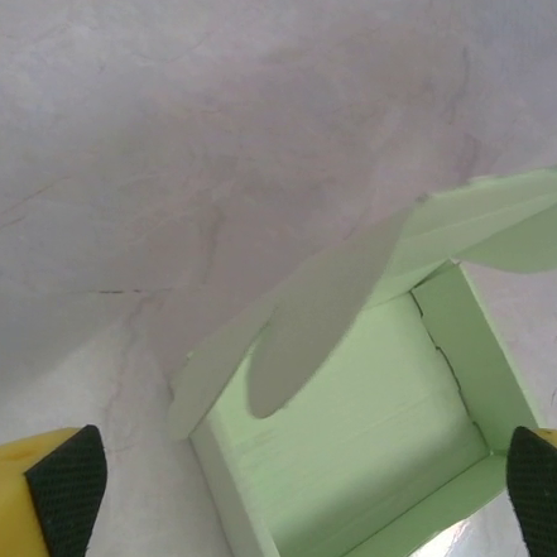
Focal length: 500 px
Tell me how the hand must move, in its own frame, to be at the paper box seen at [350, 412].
right by 2.4 cm, down by 10.1 cm, forward by 12.3 cm
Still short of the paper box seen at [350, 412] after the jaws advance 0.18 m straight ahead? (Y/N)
N
